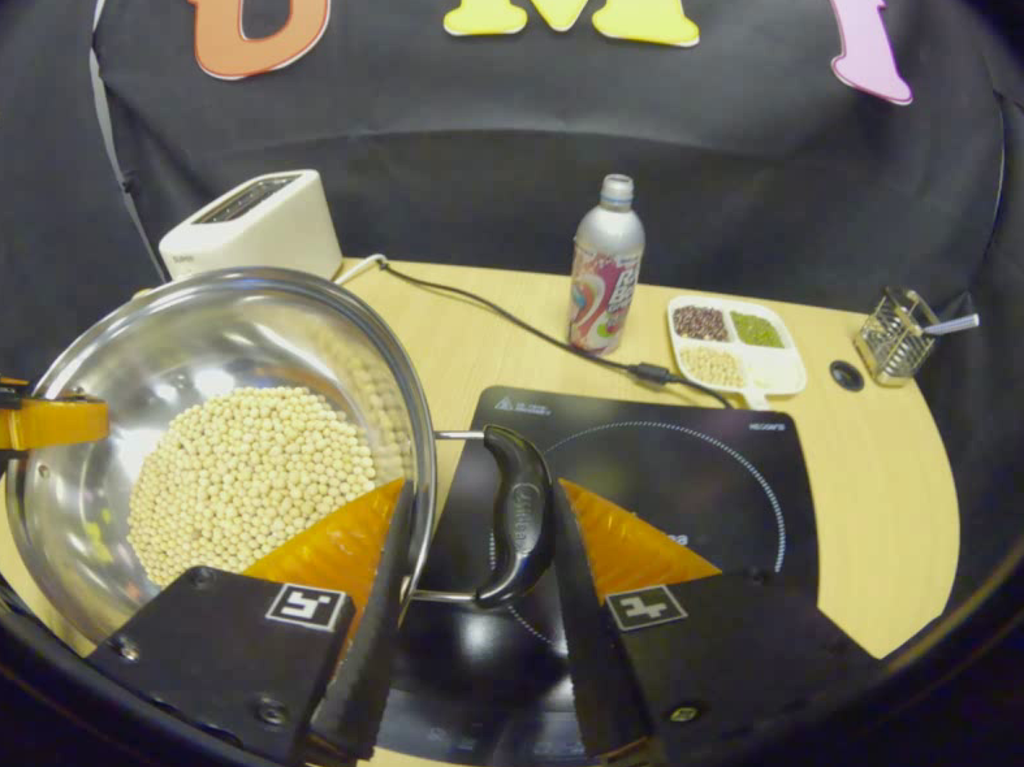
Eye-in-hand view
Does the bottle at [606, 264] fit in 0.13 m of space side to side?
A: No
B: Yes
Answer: B
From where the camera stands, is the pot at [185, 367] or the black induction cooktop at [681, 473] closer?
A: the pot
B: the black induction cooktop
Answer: A
